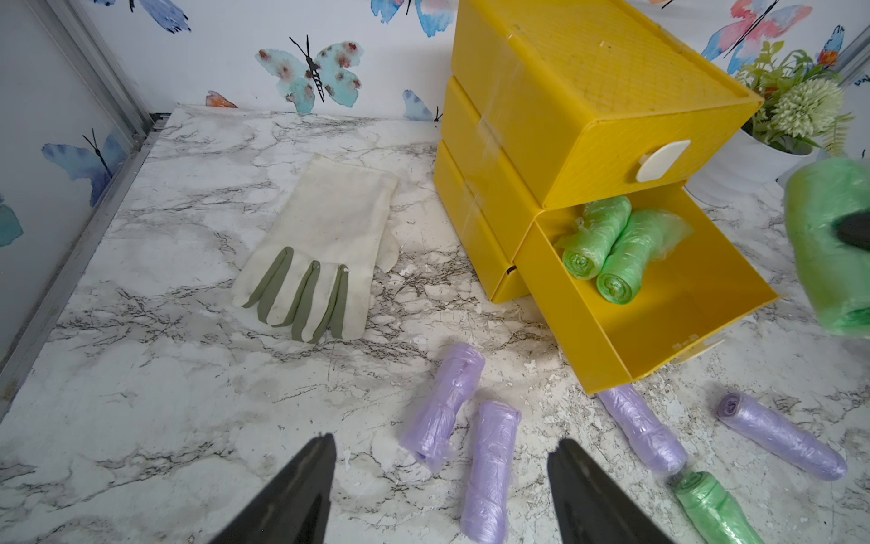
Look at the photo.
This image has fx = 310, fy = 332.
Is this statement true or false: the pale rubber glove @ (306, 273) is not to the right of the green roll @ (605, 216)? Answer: True
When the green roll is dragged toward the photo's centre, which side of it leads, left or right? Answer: Left
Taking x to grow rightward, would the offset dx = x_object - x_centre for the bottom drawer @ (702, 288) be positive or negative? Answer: Positive
